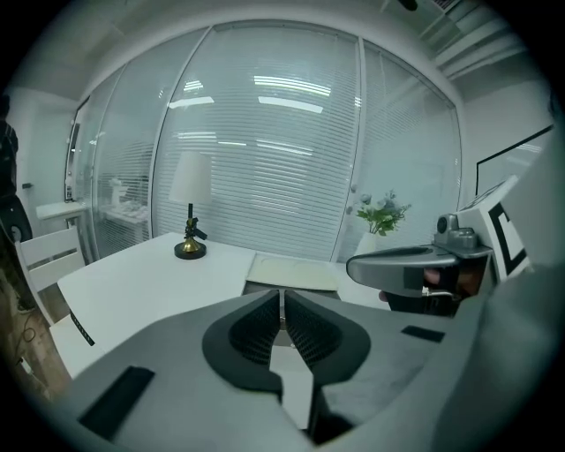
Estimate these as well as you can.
Depth to the container near (293, 271), please. (in m) The camera is 0.381 m from the container near (293, 271).
Depth to point (231, 252), please. (in m) The camera is 0.591 m from point (231, 252).
Depth to point (229, 206), please. (in m) The camera is 0.640 m from point (229, 206).
Depth to point (256, 199), please. (in m) The camera is 0.634 m from point (256, 199).
Depth to point (301, 210), please. (in m) The camera is 0.646 m from point (301, 210).
Depth to point (221, 256), please. (in m) The camera is 0.537 m from point (221, 256).
